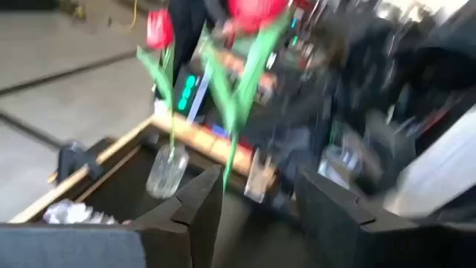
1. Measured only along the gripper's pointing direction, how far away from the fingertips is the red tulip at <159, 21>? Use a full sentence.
Counting only the direction the gripper points, the red tulip at <159, 21> is ahead of the jaw tips by 277 millimetres.
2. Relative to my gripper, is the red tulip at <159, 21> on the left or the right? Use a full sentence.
Compared with the jaws, the red tulip at <159, 21> is off to the left.
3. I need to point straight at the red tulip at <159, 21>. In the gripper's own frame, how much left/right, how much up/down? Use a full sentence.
To center the red tulip at <159, 21> on the tool axis, the gripper moves 125 millimetres left and 92 millimetres up.
